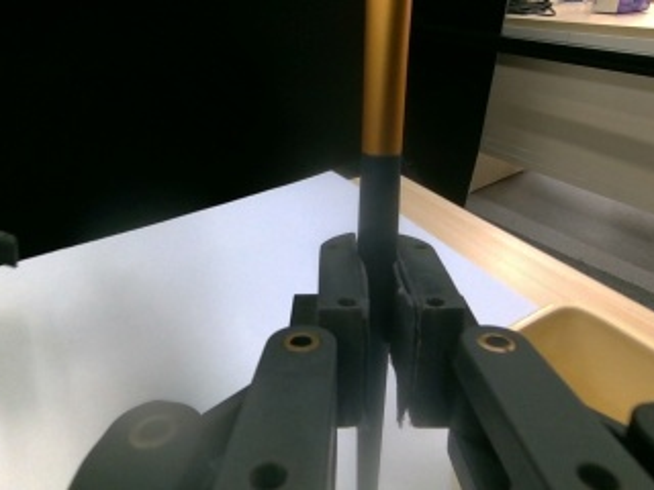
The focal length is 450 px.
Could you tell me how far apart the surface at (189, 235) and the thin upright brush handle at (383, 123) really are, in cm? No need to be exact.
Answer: approximately 47 cm
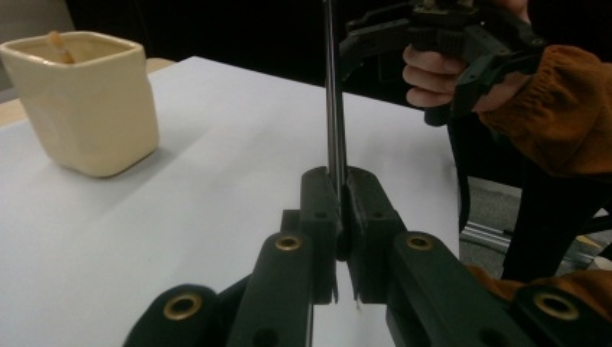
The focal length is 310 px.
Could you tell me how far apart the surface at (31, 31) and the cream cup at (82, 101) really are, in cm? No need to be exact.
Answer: approximately 150 cm
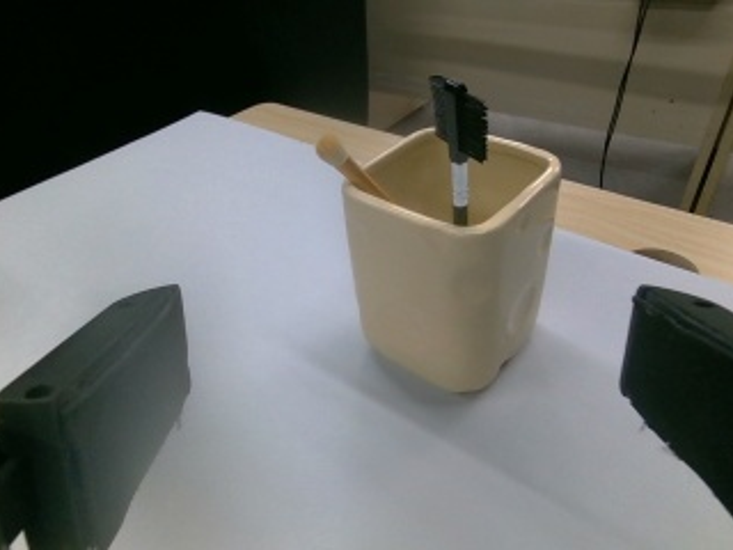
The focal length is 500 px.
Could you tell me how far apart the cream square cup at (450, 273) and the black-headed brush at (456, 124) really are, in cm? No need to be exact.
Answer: approximately 7 cm
